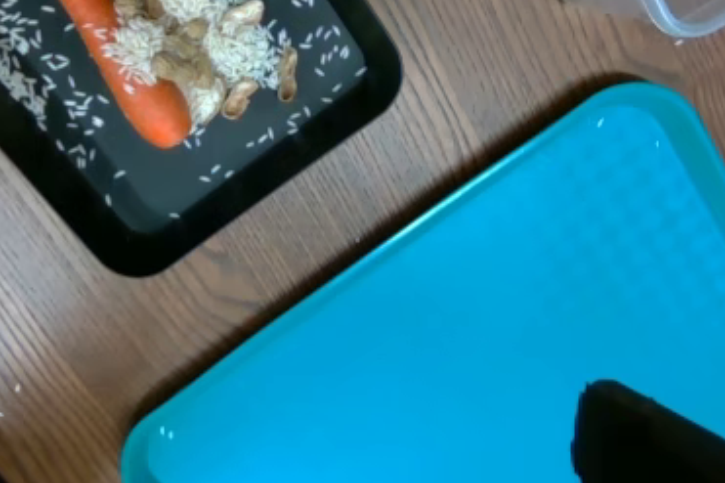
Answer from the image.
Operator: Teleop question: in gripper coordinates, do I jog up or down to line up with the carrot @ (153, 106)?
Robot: down
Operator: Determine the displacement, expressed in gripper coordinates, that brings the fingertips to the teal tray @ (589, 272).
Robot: right: 19.8 cm, down: 15.6 cm and forward: 26.3 cm
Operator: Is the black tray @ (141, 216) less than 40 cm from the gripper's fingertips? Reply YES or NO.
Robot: YES
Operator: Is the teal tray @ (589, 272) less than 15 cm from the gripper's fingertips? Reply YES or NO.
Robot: NO
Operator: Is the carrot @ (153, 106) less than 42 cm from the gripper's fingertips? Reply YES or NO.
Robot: YES
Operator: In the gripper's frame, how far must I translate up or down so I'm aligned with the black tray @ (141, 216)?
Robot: down: 10.7 cm
